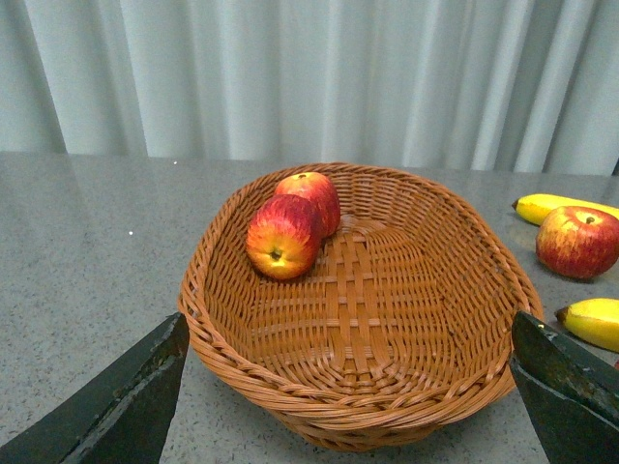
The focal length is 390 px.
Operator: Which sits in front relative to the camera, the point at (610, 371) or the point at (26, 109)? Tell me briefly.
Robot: The point at (610, 371), I think.
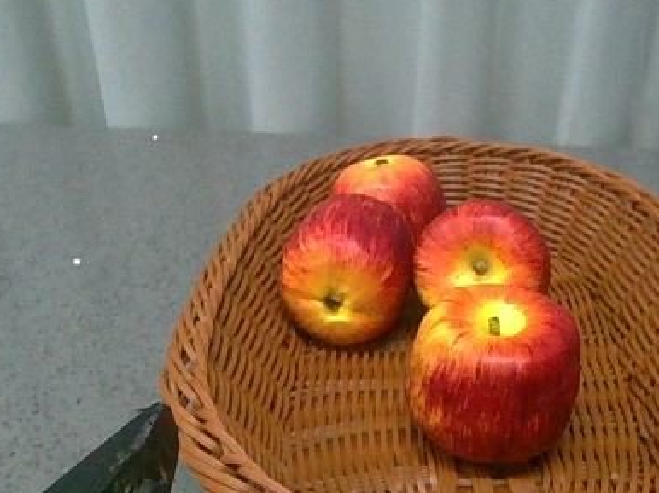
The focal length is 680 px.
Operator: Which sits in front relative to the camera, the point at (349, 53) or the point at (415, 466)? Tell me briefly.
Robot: The point at (415, 466), I think.
